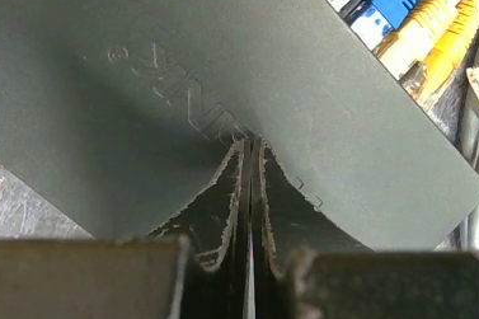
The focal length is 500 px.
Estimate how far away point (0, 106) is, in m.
0.134
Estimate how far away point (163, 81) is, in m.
0.142
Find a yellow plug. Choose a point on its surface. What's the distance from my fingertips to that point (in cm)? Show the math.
Where the fingertips would meet: at (252, 153), depth ~ 14.9 cm
Yellow plug: at (407, 45), depth ~ 16.5 cm
Forward = object depth - fingertip depth = 16.5 - 14.9 = 1.6 cm
Right of the fingertips ~ 5.1 cm
Down from the fingertips ~ -3.4 cm
Total distance = sqrt(forward**2 + right**2 + down**2) = sqrt(1.6**2 + 5.1**2 + (-3.4)**2) = 6.3 cm
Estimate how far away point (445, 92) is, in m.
0.190
